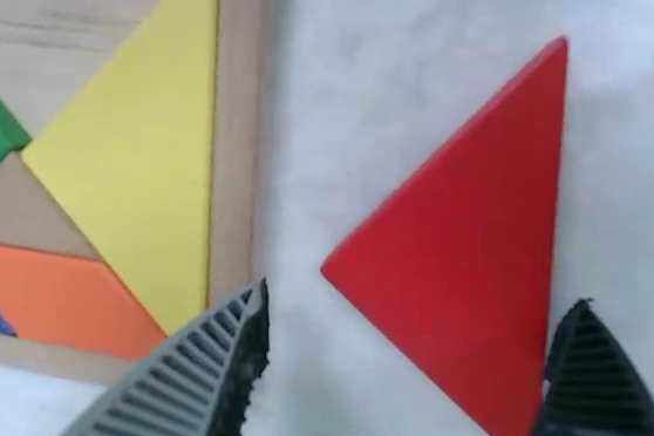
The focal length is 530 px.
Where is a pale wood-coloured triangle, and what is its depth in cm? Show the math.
Pixel: (25, 208)
Edge pixels: (20, 246), (32, 172)
Span in the image = √((32 − 20)² + (246 − 172)²) = 75 px
Real span ≈ 2.1 cm
Depth = focal length × real span / span in the image = 530 × 2.1 / 75 = 14.8 cm
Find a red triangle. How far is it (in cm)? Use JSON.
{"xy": [476, 243], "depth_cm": 12.1}
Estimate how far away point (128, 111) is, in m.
0.130
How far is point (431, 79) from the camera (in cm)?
11.7
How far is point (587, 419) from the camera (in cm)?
8.4
